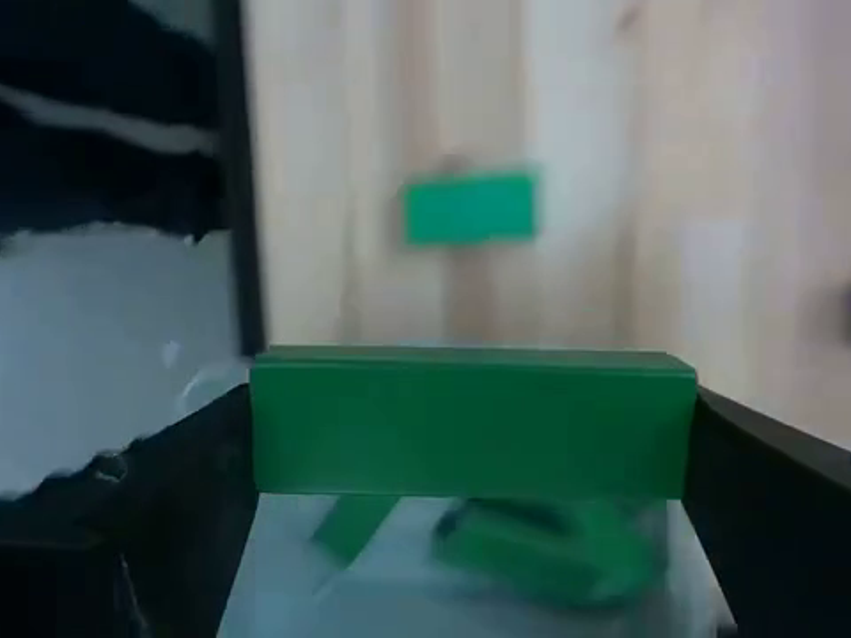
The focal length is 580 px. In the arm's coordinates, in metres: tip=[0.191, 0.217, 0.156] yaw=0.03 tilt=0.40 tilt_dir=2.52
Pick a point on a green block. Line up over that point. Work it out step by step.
Green block: at (472, 420)
Spot straight below the gripper: (478, 413)
Offset right in the picture ≈ 0.003 m
Offset up in the picture ≈ 0.003 m
Picture right, in the arm's axes = (cos(yaw), sin(yaw)) = (cos(0.03), sin(0.03)) = (1.000, 0.030)
Picture up, in the arm's axes = (-sin(yaw), cos(yaw)) = (-0.030, 1.000)
Move = offset right · picture right + offset up · picture up = 0.003 · (1.000, 0.030) + 0.003 · (-0.030, 1.000) = (0.003, 0.003) m
Target = tip + move = (0.191, 0.217) + (0.003, 0.003) = (0.194, 0.220) m
Distance to move = √(0.003² + 0.003²) = 0.004 m
Lined up before moving (within 0.02 m)? 0.004 < 0.02, so yes
